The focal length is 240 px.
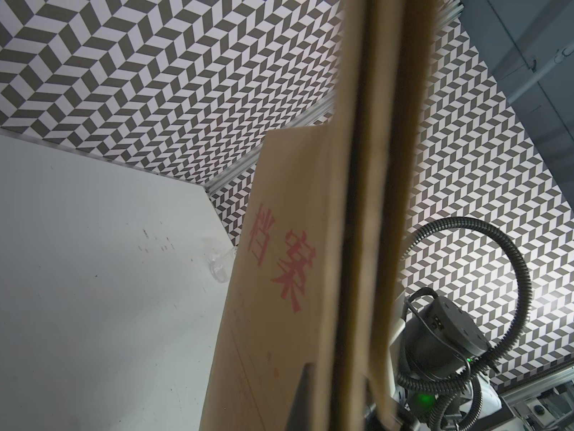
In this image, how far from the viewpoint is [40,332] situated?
0.311 meters

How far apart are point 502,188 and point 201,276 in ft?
2.799

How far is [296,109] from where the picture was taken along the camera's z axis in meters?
0.765

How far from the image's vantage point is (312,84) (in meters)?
0.698

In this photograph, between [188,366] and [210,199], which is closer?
[188,366]

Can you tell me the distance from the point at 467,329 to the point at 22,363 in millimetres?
475

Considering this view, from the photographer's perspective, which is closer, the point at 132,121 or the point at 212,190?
the point at 132,121

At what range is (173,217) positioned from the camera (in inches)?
24.59

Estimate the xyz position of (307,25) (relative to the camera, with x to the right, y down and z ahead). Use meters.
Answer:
(0.047, -0.365, 0.521)

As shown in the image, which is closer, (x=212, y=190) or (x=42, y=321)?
(x=42, y=321)

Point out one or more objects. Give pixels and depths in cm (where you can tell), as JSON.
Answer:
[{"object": "cup", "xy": [218, 266], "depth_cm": 65.0}, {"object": "bag", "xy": [277, 299]}]

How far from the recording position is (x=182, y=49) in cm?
44.4

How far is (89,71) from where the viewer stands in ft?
1.342

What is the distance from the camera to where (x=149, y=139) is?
577mm

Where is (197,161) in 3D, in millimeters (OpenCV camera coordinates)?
(-252, -143, 731)

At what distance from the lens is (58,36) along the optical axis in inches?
14.10

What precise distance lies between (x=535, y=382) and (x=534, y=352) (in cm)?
8.0

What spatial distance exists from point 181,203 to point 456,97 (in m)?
0.836
